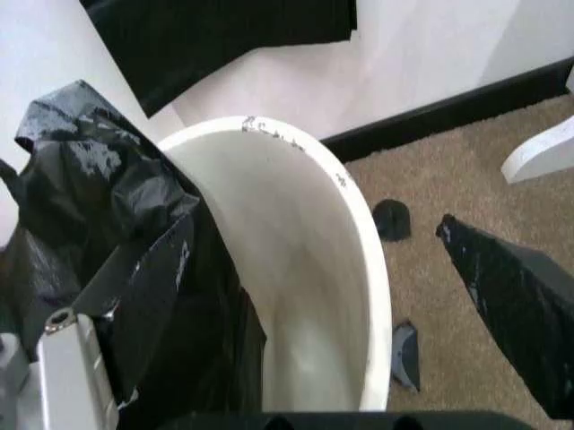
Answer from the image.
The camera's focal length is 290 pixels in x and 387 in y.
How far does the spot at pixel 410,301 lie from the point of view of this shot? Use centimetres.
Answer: 41.4cm
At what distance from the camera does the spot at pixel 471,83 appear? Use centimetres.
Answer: 48.5cm
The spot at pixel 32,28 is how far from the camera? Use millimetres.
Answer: 385mm
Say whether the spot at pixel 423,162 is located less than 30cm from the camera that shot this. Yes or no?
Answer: no
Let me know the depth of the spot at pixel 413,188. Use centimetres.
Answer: 49.5cm
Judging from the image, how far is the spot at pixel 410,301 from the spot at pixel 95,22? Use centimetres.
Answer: 48.1cm
